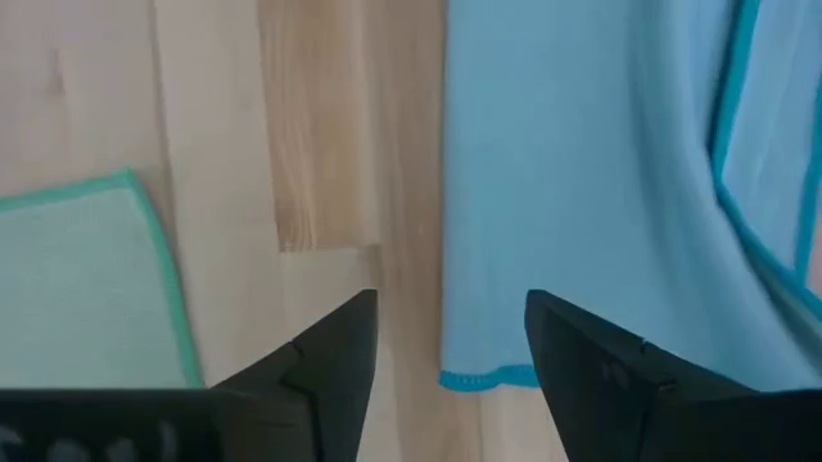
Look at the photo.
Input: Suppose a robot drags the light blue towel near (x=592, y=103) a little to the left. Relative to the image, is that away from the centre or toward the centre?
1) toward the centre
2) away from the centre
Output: 1
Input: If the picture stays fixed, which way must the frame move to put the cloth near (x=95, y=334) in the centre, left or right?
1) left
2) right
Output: 1
